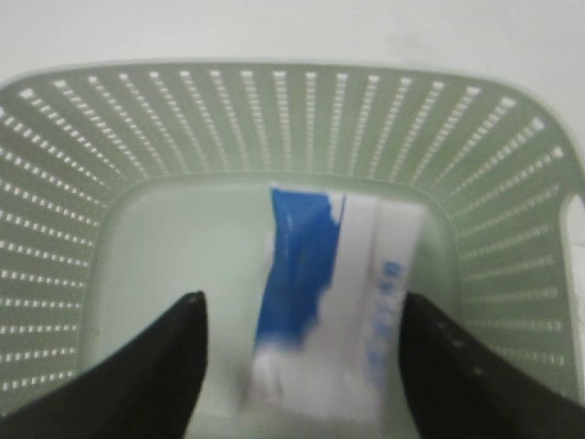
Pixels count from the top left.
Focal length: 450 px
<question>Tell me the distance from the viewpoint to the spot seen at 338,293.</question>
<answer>0.221m</answer>
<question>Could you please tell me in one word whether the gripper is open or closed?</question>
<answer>Open</answer>
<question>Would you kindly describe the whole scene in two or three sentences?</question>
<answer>A pale green basket with perforated sides sits on a light surface, and a blurry blue and white package lies inside it. Two dark gripper fingers reach in from the bottom of the view, spread apart on either side of the package.</answer>
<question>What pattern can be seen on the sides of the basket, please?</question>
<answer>Rows of small holes</answer>
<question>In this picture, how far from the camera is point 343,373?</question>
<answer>0.212m</answer>
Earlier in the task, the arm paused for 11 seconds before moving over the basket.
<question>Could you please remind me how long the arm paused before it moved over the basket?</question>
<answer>The arm paused for 11 seconds.</answer>
